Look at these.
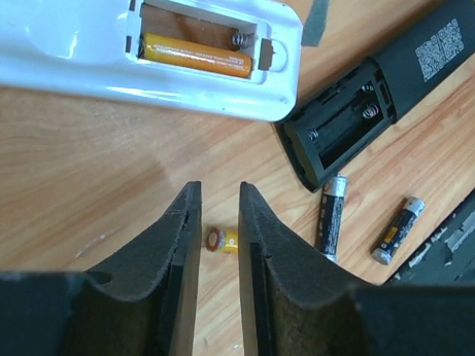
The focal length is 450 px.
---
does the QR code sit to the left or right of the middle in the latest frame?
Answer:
Right.
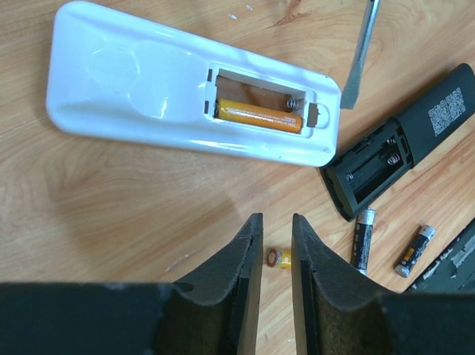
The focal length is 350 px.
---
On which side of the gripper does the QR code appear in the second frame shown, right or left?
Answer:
Right.
